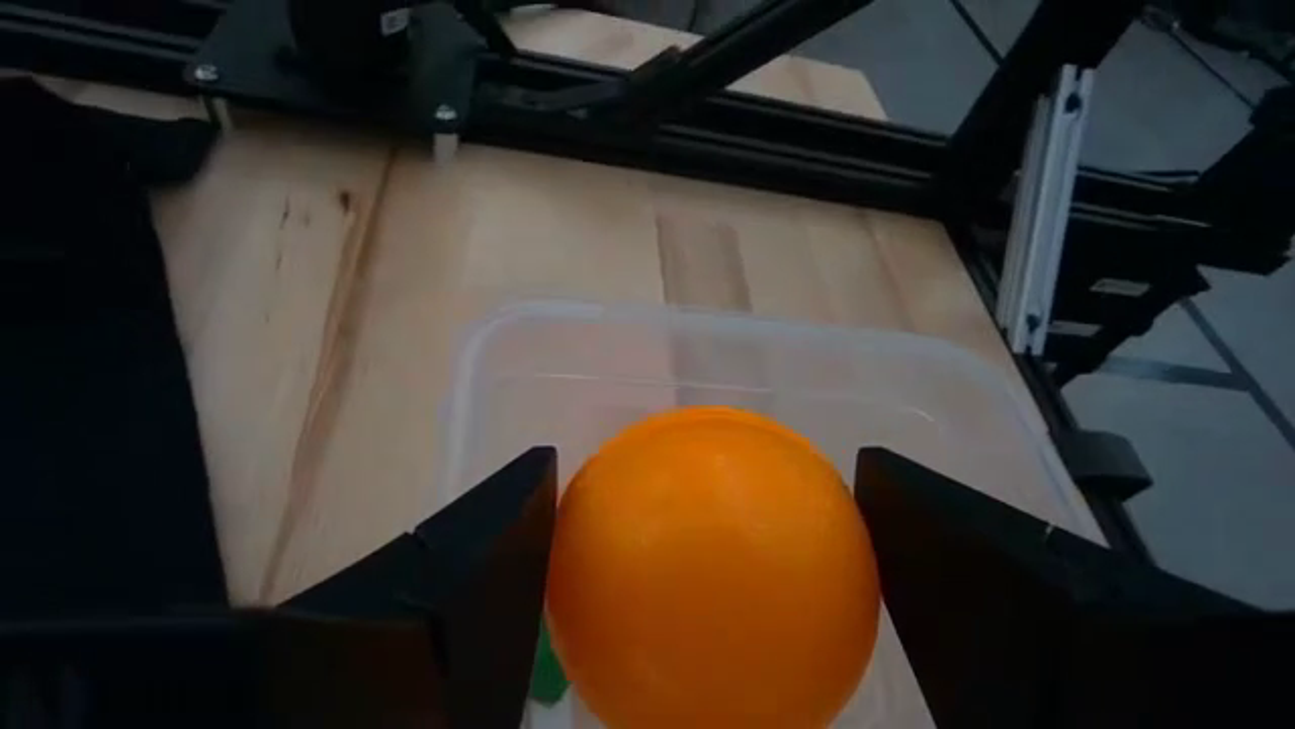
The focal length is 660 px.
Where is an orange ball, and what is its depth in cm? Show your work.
Pixel: (717, 596)
Endpoints: (551, 568), (875, 568)
Size in pixels = 875 - 551 = 324 px
Real size ≈ 4.6 cm
Depth = focal length * real size / size in pixels = 660 * 4.6 / 324 = 9.4 cm
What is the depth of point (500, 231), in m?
0.32
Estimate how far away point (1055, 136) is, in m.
0.35
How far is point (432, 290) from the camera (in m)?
0.28
